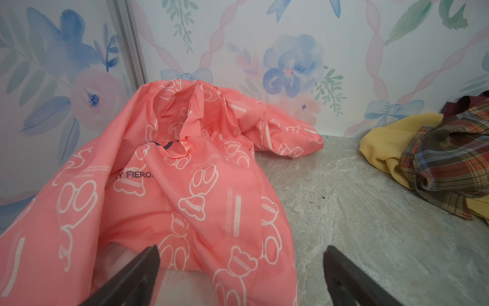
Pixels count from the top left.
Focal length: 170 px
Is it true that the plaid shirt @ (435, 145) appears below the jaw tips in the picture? no
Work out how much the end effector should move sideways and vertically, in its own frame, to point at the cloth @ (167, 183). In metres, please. 0.081 metres to the left / 0.023 metres down
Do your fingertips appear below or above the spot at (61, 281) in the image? above
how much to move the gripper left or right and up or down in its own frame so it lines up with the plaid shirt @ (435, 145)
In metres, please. 0.343 metres to the right / 0.028 metres down
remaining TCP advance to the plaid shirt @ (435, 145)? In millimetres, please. 208 millimetres
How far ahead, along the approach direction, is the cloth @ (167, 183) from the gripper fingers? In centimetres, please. 10.0 centimetres
